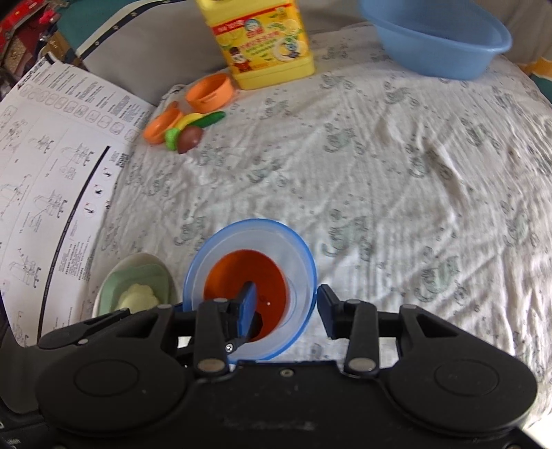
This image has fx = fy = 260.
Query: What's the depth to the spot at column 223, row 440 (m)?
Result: Looks like 0.034 m.
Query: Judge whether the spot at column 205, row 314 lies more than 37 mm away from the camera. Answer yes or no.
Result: Yes.
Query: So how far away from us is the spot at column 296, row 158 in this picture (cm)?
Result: Looks like 31.3 cm.
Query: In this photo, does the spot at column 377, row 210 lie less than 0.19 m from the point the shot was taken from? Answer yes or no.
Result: No.
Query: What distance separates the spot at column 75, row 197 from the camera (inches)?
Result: Roughly 16.0 in.
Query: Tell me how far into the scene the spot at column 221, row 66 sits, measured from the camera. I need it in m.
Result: Somewhere near 0.522 m.
